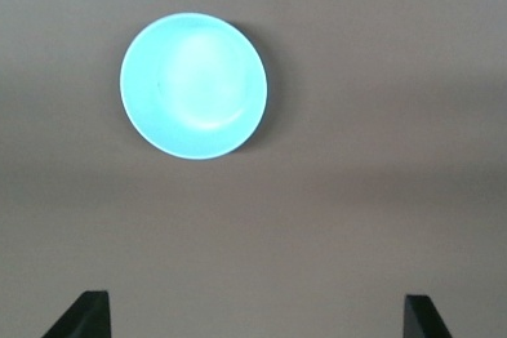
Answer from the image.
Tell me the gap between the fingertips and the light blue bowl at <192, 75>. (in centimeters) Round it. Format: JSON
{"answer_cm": 31}

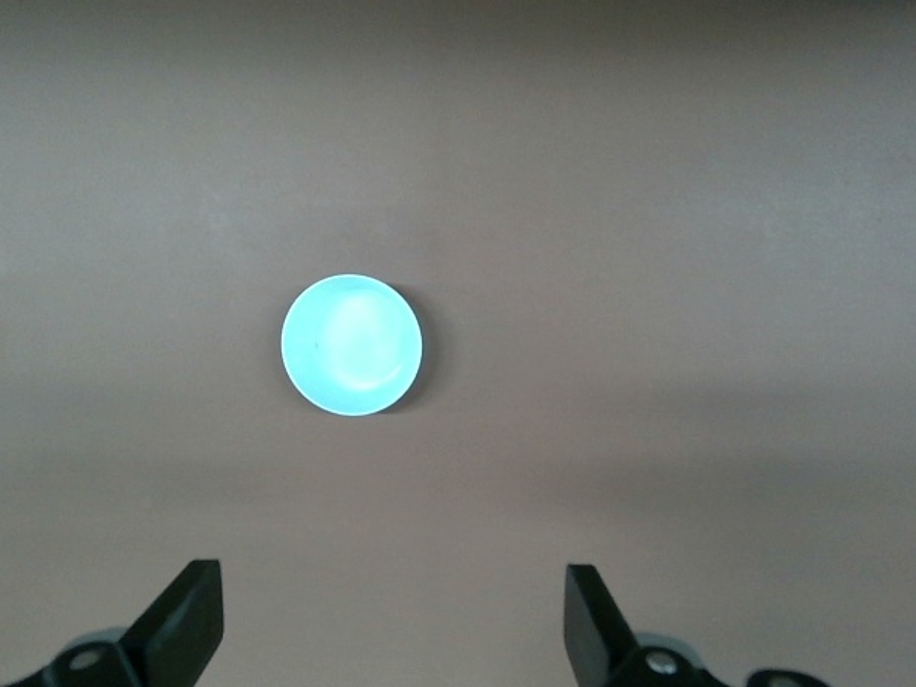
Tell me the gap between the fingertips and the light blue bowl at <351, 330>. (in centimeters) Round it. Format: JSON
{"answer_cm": 38}

